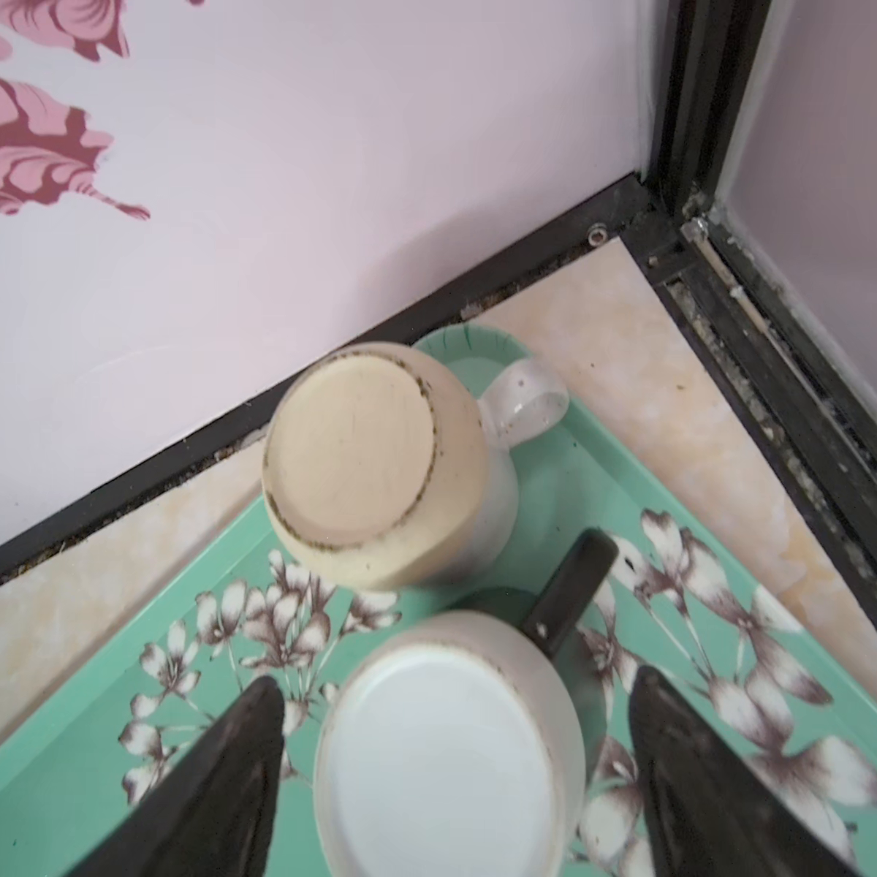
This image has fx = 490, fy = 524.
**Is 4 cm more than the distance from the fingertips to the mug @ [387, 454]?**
no

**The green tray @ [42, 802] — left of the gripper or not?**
yes

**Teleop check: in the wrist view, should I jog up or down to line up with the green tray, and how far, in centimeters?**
The green tray is 21 cm down.

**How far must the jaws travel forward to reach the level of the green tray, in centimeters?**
The green tray is 9 cm ahead.

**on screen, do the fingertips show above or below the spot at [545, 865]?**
The fingertips appear above the spot at [545, 865] in the picture.

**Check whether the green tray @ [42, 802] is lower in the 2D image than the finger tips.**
Yes.

